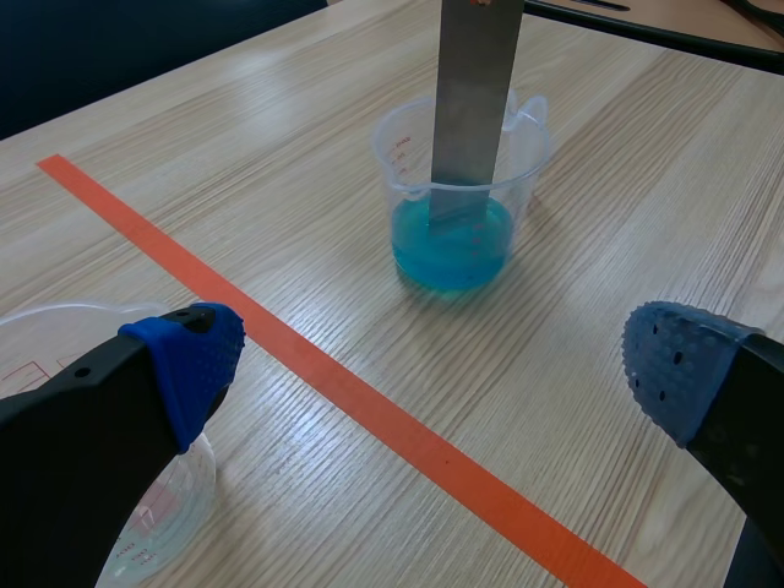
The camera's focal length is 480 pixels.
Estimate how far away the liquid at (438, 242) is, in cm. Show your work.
True size ≈ 6.8 cm
Opposite edges: (392, 242), (511, 242)
Size in the image = 511 - 392 = 119 px
Distance = focal length · true size / size in the image = 480 · 6.8 / 119 = 27.4 cm
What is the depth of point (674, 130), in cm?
40.4
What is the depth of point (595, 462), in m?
0.222
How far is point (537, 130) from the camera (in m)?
0.256
